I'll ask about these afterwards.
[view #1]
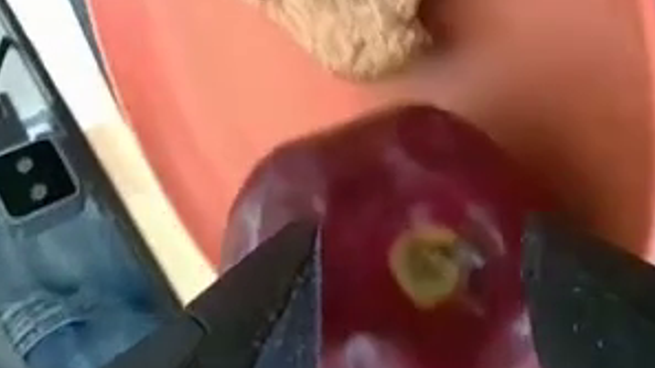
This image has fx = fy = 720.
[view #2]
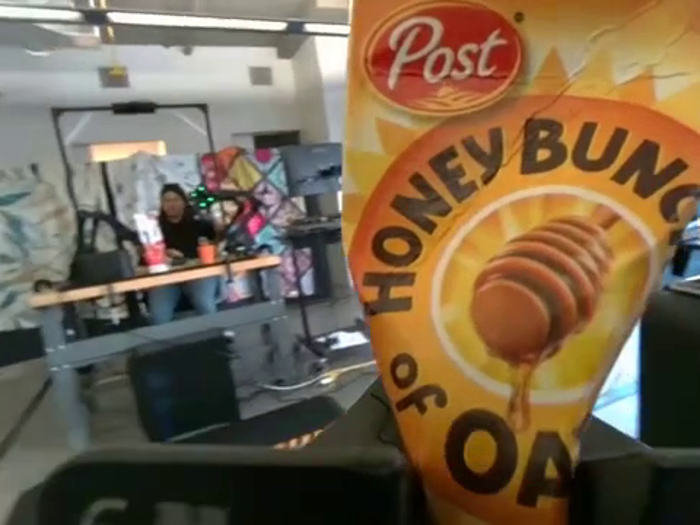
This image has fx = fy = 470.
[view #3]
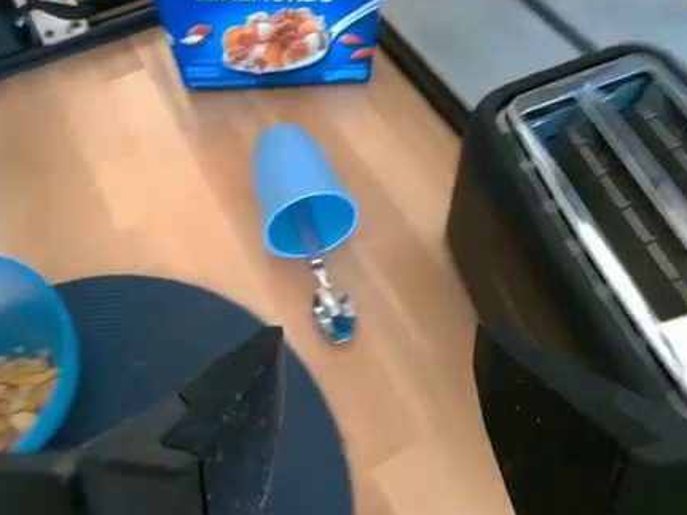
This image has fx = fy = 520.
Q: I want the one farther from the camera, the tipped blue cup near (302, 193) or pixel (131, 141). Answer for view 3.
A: Pixel (131, 141)
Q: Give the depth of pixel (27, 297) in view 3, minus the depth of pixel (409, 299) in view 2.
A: 0.321 m
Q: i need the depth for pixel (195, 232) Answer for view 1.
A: 0.245 m
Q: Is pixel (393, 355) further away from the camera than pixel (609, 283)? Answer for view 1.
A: Yes
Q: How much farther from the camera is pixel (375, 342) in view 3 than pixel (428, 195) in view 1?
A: 0.299 m
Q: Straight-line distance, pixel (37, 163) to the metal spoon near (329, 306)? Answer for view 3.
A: 0.326 m
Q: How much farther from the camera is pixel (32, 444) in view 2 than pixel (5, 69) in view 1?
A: 2.227 m
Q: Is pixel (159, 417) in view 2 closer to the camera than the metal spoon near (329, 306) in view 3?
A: No
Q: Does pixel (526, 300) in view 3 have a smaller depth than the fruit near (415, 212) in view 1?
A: No
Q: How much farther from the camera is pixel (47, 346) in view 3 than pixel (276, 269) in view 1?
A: 0.310 m
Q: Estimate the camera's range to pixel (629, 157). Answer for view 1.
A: 0.123 m
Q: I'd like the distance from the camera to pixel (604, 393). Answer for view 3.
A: 0.074 m
